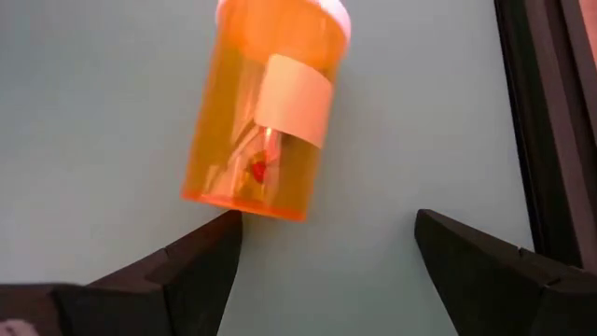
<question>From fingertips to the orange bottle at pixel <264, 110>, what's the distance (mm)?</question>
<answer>49 mm</answer>
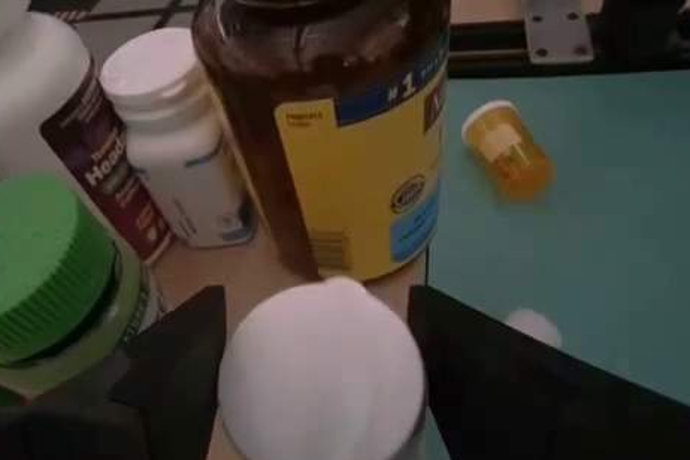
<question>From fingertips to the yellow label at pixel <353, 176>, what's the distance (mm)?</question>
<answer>45 mm</answer>
